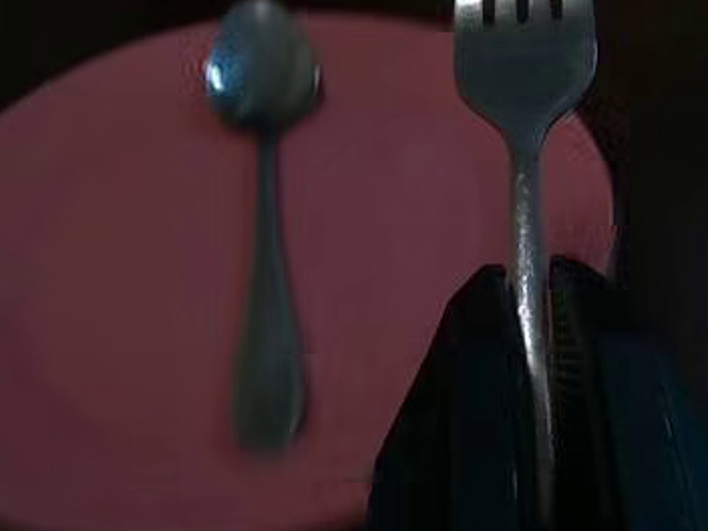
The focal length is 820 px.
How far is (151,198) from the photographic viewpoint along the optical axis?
0.274m

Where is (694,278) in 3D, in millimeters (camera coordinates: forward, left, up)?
(235, -102, -4)

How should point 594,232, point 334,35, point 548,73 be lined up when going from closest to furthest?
point 548,73 → point 594,232 → point 334,35

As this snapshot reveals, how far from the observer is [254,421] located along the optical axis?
207mm

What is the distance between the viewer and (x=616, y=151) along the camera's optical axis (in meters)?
0.276

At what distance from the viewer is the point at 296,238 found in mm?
252

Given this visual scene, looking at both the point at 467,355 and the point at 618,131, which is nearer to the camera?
the point at 467,355

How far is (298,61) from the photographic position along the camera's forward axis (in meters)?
0.292

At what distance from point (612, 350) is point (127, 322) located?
18.2 centimetres

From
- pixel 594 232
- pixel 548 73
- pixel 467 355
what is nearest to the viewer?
pixel 467 355

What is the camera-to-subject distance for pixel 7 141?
0.291m

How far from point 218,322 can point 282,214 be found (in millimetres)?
44

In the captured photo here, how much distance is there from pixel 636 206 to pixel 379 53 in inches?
4.40

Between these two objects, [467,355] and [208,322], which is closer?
[467,355]

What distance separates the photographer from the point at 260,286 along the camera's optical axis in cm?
23.9

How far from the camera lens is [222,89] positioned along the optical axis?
0.291m

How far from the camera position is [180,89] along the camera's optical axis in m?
0.307

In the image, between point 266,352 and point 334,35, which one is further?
point 334,35

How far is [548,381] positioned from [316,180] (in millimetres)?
189

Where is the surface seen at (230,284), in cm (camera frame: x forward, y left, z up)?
(24.3, 3.5, -0.5)

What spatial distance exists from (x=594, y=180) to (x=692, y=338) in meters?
0.052

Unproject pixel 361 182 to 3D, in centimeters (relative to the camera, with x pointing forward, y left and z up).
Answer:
(26.4, -0.3, 2.7)

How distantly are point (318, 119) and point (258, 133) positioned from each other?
2.2 cm
